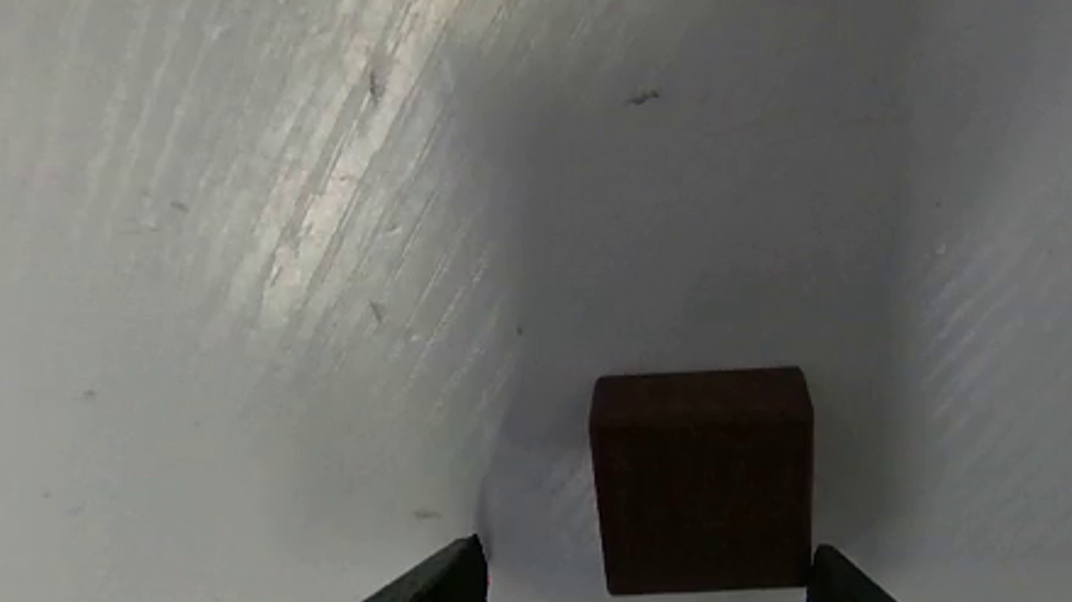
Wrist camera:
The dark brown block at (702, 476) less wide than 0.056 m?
Yes
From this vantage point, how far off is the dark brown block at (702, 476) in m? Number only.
0.130
